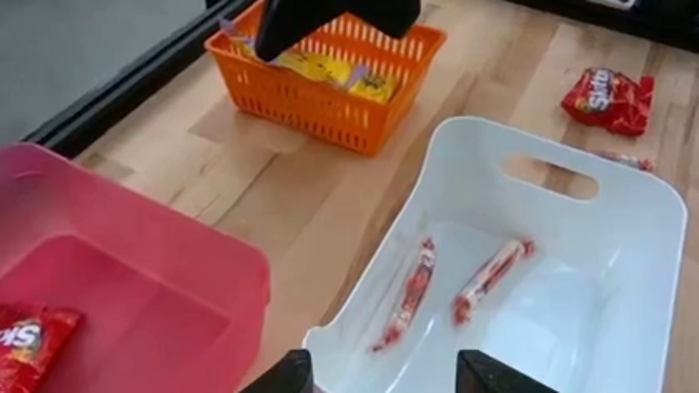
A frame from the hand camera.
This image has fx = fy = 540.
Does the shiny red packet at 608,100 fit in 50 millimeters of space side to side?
nope
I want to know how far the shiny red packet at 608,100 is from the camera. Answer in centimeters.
~43.5 centimeters
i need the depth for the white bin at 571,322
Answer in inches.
~12.7 inches
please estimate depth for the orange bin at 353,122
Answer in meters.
~0.386 meters
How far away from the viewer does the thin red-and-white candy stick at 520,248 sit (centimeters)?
~34.5 centimeters
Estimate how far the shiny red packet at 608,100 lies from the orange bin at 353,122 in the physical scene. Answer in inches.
~8.5 inches
